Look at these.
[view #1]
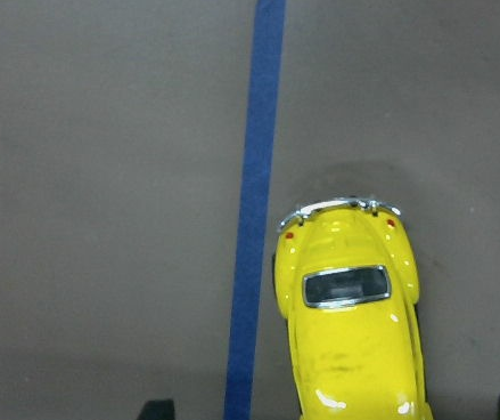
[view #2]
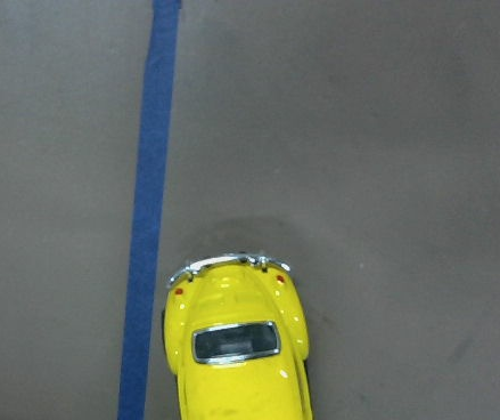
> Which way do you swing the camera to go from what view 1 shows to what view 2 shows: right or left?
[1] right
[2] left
[1] right
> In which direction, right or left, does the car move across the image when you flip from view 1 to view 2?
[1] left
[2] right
[1] left
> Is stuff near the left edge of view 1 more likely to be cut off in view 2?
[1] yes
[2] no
[1] yes
